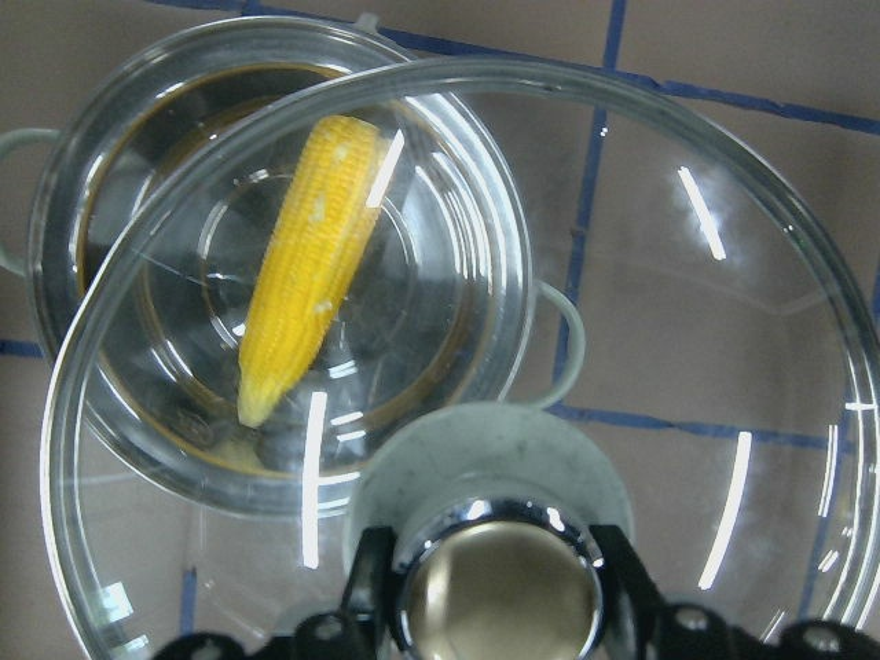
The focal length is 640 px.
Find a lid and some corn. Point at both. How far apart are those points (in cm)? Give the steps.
Lid: pixel (725, 391), depth ~ 47.6 cm
Corn: pixel (325, 223), depth ~ 34.1 cm
Difference across the image ~ 29.3 cm
Depth difference = 47.6 - 34.1 = 13.5 cm
Straight-line distance = sqrt(difference across the image**2 + depth difference**2) = sqrt(29.3**2 + 13.5**2) = 32.3 cm
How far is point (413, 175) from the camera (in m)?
0.376
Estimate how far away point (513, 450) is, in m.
0.147
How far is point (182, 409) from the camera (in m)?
0.338
